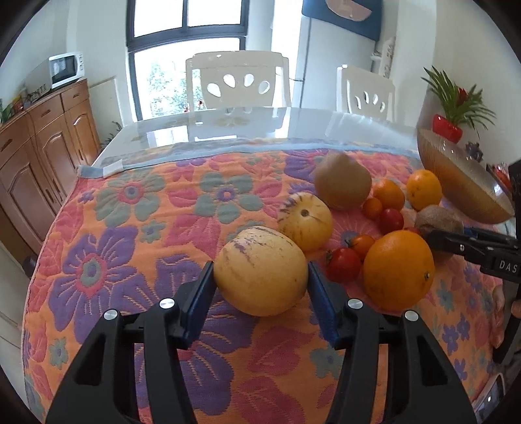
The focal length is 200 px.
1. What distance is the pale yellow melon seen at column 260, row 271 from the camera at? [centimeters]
9 cm
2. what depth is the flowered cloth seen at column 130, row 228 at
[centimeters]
16 cm
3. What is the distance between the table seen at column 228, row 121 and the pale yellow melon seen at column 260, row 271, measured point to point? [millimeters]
386 mm
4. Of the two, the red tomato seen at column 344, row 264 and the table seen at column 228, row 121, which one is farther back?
the table
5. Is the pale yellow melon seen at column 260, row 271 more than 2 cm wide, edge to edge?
yes
